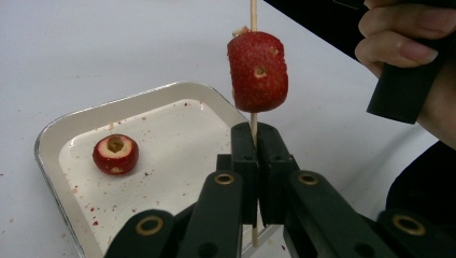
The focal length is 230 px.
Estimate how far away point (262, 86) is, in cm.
7.3
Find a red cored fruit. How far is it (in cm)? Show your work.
Pixel: (116, 149)
Endpoints: (115, 134), (115, 174)
Apparent size = 174 - 134 = 40 px
Physical size: about 2.8 cm
Distance from the camera = focal length * physical size / apparent size = 230 * 2.8 / 40 = 16.1 cm
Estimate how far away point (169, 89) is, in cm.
22.1
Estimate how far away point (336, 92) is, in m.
0.330
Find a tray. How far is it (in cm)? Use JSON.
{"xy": [177, 118], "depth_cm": 21.7}
